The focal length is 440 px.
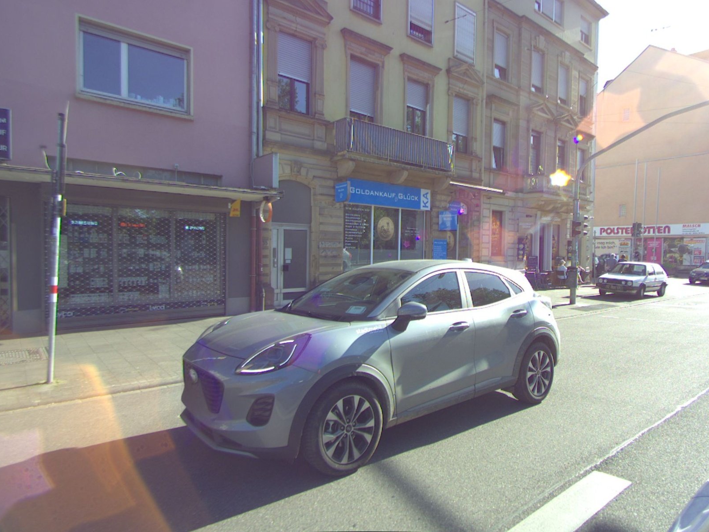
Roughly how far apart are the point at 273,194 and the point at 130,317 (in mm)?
4039

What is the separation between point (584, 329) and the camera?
9670mm

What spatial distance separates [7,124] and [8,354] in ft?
11.7

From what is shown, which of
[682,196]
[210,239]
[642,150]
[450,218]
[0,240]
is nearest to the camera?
[0,240]

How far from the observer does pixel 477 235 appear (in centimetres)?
1722

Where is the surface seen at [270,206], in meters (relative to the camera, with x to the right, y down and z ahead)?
(-1.93, -1.33, 10.29)

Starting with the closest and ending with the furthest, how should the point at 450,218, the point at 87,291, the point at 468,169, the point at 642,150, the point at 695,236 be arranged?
the point at 87,291 → the point at 450,218 → the point at 468,169 → the point at 695,236 → the point at 642,150

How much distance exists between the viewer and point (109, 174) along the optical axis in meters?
8.12

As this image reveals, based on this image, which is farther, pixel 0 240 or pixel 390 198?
pixel 390 198

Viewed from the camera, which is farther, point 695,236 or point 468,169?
point 695,236

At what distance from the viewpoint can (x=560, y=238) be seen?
21748 millimetres

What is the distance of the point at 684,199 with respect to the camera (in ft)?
137

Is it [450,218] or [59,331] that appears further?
[450,218]

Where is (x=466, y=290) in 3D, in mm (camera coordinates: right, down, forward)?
(1114, 230, 4315)

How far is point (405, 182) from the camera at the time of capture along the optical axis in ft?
48.1

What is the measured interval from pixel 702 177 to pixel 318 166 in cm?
4430

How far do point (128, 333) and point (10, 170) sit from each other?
129 inches

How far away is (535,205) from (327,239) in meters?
11.3

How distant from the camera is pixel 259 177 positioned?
36.6 ft

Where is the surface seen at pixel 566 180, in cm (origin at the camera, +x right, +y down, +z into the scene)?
(952, -370, 1940)

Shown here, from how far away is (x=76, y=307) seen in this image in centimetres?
912

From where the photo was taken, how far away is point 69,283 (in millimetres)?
9073

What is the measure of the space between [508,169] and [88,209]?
15111 millimetres
